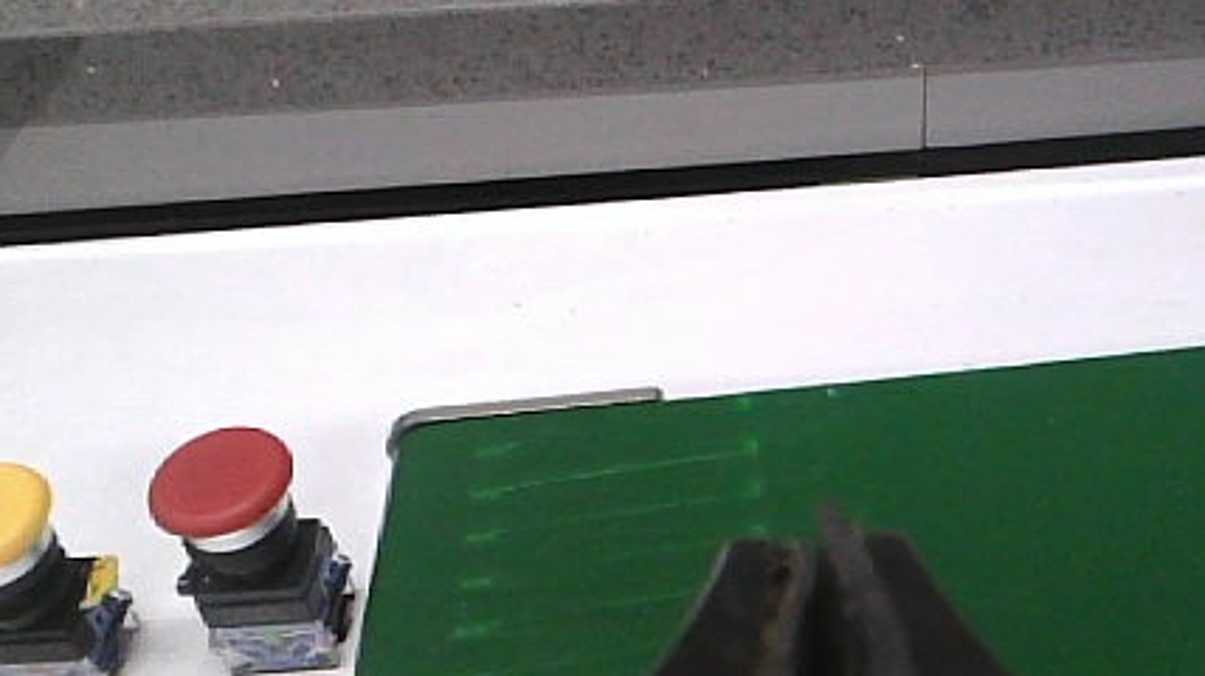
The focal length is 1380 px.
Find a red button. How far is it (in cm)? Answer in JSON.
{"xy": [221, 483], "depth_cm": 38.5}
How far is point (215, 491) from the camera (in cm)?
38.3
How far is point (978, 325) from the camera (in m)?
0.525
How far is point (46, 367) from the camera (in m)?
0.530
